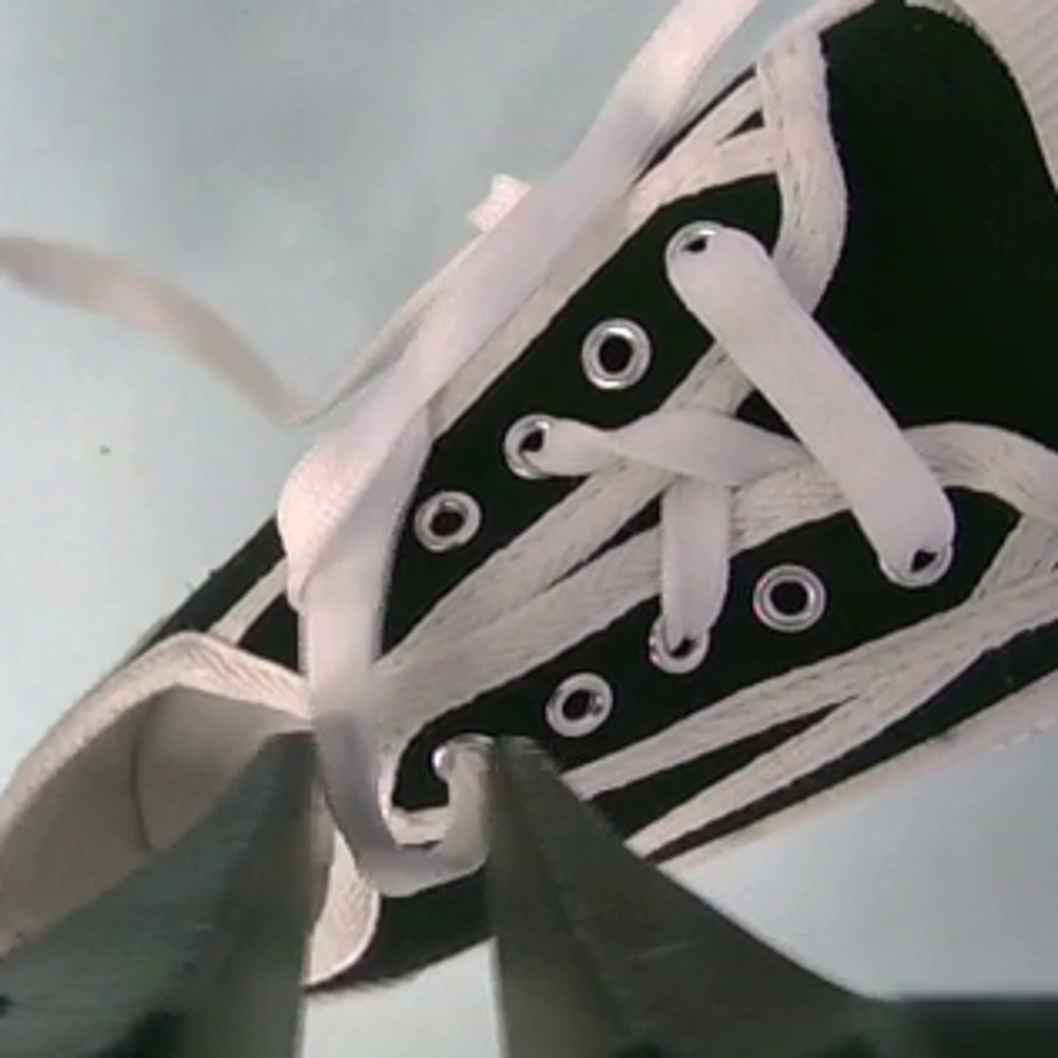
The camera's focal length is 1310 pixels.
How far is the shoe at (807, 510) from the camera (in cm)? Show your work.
Actual size: about 9.0 cm
Opposite edges: (562, 173), (976, 741)
Apparent size = sqrt((976 - 562)^2 + (741 - 173)^2) = 703 px
Depth = focal length * actual size / apparent size = 1310 * 9.0 / 703 = 16.8 cm
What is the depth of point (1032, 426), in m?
0.150
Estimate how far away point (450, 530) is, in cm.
16.7
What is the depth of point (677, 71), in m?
0.167
